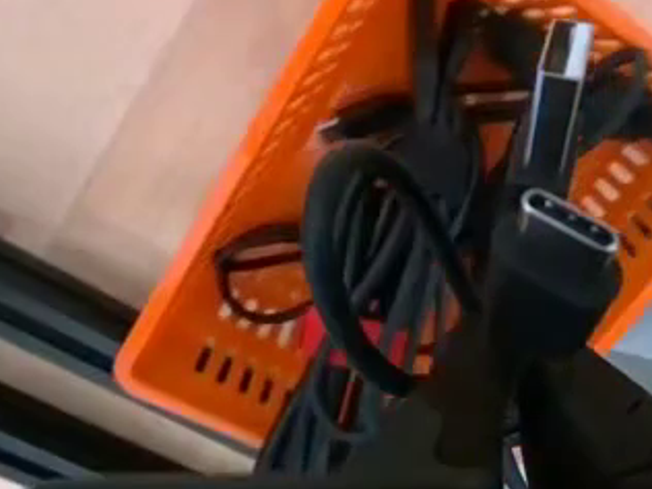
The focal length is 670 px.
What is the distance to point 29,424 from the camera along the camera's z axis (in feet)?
0.862

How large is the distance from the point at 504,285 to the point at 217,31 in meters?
0.152

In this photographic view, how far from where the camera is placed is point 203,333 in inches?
8.57

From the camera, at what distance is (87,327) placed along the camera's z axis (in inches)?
9.48

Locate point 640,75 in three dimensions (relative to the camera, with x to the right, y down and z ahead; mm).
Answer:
(73, -39, 144)

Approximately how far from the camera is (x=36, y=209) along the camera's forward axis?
240 mm

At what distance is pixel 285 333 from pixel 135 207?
6.5 centimetres

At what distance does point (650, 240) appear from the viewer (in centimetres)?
17.6

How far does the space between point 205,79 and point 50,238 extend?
78 millimetres

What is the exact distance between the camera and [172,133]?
0.225 metres

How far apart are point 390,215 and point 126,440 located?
0.156 meters

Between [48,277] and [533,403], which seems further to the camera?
[48,277]

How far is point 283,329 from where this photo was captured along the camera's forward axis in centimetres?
23.5

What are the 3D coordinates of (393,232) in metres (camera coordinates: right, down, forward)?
(0.019, -0.003, 0.183)

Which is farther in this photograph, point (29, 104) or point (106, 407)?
point (106, 407)

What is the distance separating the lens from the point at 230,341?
0.222 m

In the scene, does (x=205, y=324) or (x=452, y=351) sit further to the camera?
(x=205, y=324)
